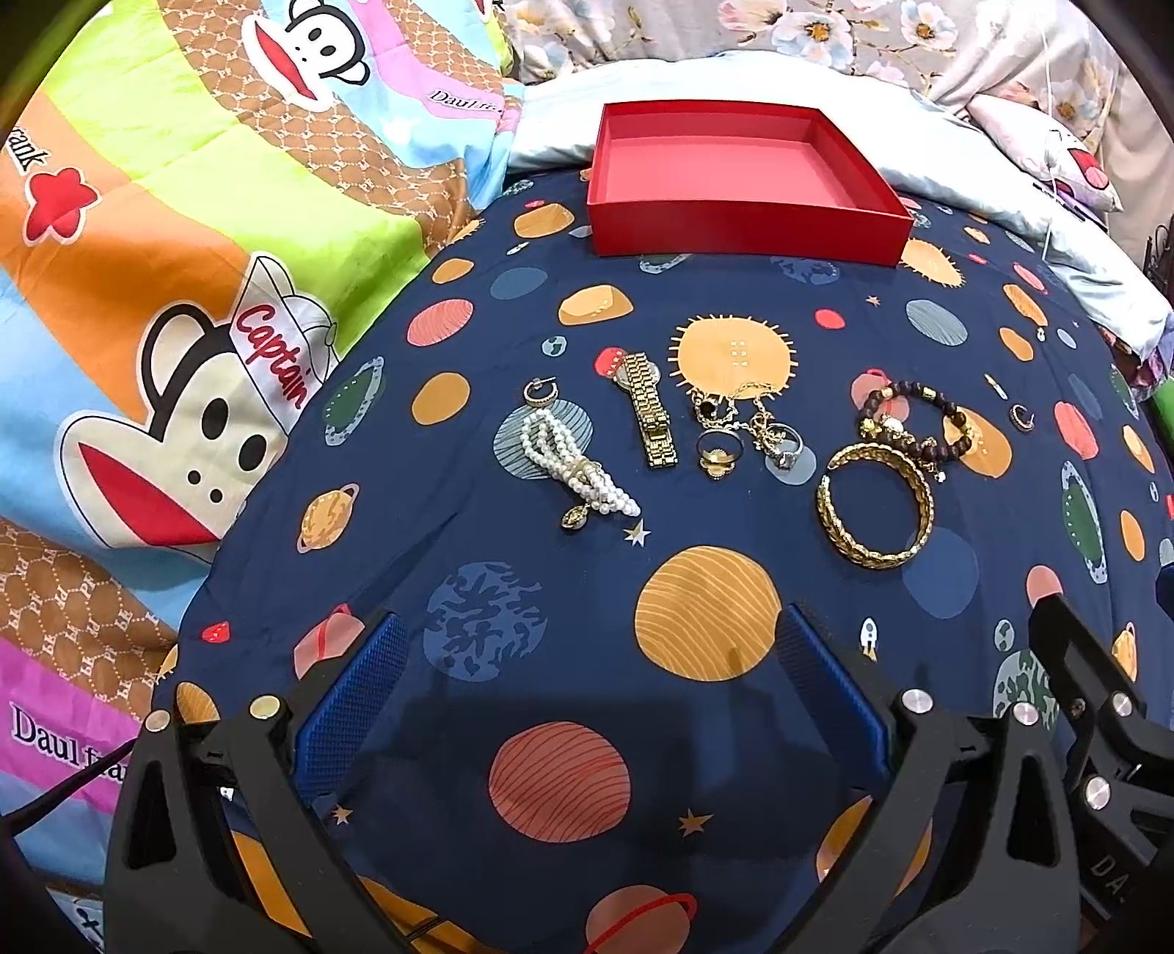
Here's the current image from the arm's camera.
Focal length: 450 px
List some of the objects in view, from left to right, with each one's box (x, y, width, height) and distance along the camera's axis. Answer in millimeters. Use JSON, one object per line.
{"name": "white pearl bracelet", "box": [520, 407, 121, 110], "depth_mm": 204}
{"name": "red box", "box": [587, 100, 325, 166], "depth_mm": 344}
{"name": "gold wristwatch", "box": [615, 352, 63, 116], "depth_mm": 220}
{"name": "silver ring", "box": [765, 421, 40, 50], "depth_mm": 194}
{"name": "gold bangle", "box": [816, 443, 118, 126], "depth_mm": 176}
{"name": "dark beaded bracelet", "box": [858, 381, 116, 100], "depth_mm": 172}

